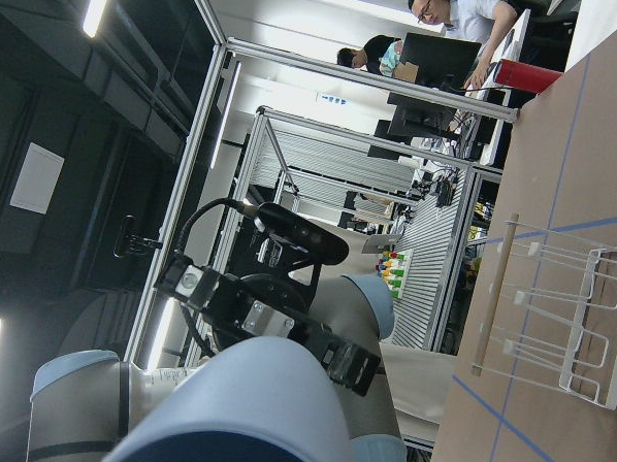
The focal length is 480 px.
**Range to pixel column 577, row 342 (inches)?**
About 30 in from the camera.

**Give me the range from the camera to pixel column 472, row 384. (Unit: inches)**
Pixel column 472, row 384 sits about 47 in away.

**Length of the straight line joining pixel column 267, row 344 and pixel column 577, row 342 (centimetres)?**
roughly 76 cm

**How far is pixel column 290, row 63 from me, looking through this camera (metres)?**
1.46 m.

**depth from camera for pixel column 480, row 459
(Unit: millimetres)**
It's 1027 mm away.

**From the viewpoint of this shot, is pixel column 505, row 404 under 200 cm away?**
Yep

